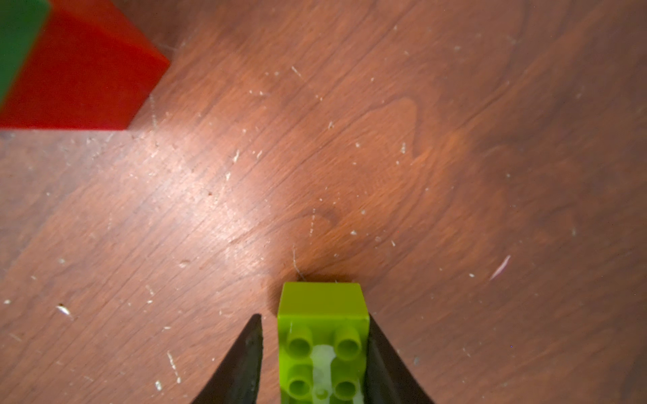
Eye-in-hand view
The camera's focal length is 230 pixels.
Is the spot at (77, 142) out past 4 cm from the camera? yes
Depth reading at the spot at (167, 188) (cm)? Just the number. 9.1
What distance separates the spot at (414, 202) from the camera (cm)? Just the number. 9.1
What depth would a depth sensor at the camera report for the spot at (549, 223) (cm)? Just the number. 9.3
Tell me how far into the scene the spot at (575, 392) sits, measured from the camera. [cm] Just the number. 11.5
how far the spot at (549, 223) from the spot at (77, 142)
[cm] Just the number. 19.1
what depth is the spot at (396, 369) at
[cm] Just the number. 6.8
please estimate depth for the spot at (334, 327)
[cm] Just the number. 7.9
